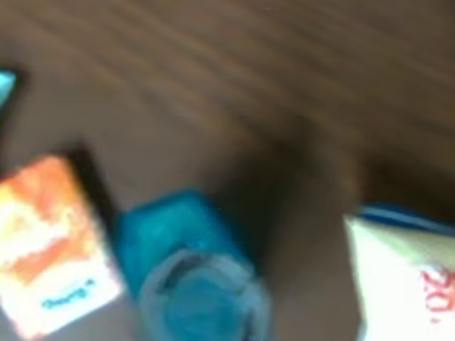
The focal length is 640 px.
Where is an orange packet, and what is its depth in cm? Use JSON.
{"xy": [32, 224], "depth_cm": 29.1}
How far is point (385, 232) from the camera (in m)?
0.280
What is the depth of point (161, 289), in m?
0.148
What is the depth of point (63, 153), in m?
0.322
